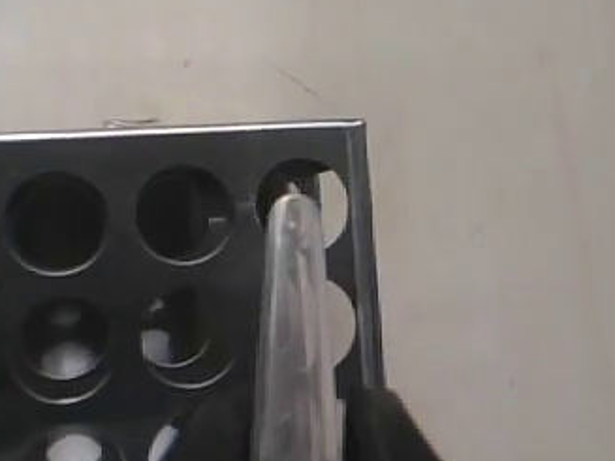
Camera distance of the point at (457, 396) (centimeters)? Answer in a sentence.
The distance between the lens and the point at (457, 396) is 30.3 cm.

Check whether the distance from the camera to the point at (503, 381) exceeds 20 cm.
yes

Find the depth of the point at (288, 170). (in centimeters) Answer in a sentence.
From the lens, the point at (288, 170) is about 20.8 cm away.

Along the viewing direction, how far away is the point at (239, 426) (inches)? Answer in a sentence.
Looking through the camera, the point at (239, 426) is about 4.1 in away.

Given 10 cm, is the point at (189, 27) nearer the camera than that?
no

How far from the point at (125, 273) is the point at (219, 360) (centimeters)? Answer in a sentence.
The point at (125, 273) lies at a distance from the point at (219, 360) of about 2.8 cm.

